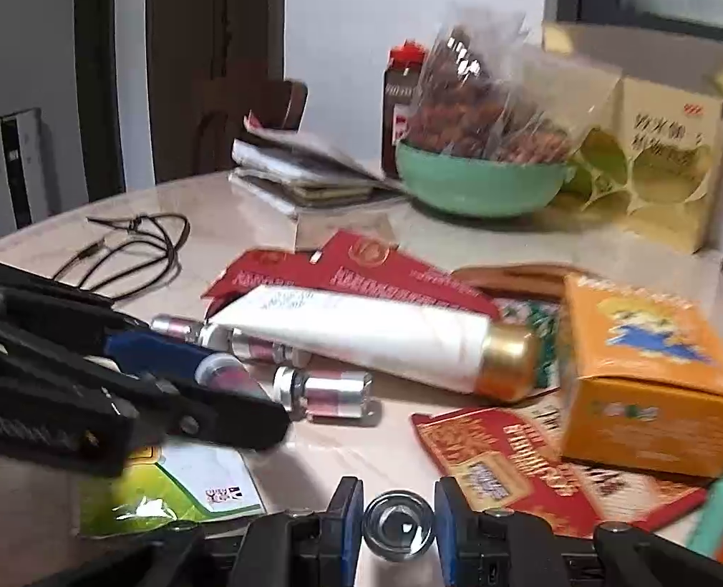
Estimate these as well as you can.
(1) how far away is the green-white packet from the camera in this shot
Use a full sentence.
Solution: The camera sees the green-white packet at a depth of 19.7 cm.
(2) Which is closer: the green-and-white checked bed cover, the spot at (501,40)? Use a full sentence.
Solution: I don't see any green-and-white checked bed cover in this image.
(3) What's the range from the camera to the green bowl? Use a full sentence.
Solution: The distance from the camera to the green bowl comes out to 47.7 cm.
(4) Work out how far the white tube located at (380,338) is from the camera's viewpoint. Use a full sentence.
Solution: In camera coordinates, the white tube located at (380,338) has a depth of 25.1 cm.
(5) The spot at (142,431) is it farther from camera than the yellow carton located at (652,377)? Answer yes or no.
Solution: no
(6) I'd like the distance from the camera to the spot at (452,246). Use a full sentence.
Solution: The range from the camera to the spot at (452,246) is 46.0 cm.
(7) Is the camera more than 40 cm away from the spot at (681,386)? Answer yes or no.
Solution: no
